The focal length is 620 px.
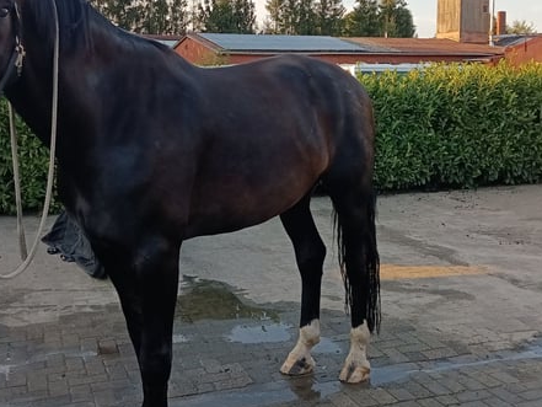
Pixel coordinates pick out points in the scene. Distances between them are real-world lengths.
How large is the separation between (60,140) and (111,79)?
333 mm

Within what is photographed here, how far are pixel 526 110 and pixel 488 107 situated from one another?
0.78 m

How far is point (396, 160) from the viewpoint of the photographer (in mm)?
10324

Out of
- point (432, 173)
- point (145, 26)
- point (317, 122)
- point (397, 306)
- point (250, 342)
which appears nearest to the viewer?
point (317, 122)

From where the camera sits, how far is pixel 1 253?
6.48 m

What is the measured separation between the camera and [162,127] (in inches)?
104

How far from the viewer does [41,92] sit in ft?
7.99

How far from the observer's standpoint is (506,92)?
1088 centimetres

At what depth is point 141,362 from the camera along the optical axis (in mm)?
2749

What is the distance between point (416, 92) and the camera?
10.5 meters

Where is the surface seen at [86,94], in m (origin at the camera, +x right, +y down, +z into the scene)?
(-0.76, -0.45, 2.52)

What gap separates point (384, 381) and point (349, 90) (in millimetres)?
1728

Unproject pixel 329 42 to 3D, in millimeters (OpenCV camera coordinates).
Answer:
(2792, -7631, 28898)

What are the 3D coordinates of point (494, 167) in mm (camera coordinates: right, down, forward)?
(3943, -641, 10990)

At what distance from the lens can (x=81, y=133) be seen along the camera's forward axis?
2.53m

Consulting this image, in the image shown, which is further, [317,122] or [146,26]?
[146,26]

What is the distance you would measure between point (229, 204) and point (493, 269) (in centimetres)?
407

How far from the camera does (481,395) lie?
3575mm

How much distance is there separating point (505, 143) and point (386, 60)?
1669 centimetres

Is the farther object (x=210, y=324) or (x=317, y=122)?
(x=210, y=324)

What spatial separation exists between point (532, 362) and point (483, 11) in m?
40.7

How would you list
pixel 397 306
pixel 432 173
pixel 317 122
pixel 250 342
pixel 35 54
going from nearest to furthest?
pixel 35 54, pixel 317 122, pixel 250 342, pixel 397 306, pixel 432 173
